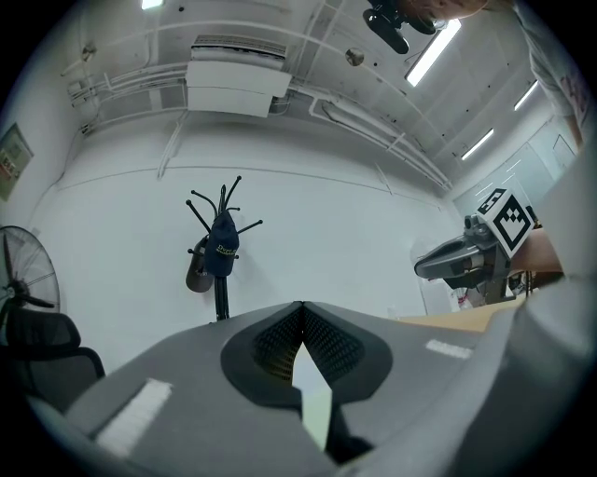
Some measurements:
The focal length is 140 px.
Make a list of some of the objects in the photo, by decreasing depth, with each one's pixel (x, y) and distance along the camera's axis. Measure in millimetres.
- black electric fan: [220, 282], 499 mm
- dark blue cap: [223, 243], 474 mm

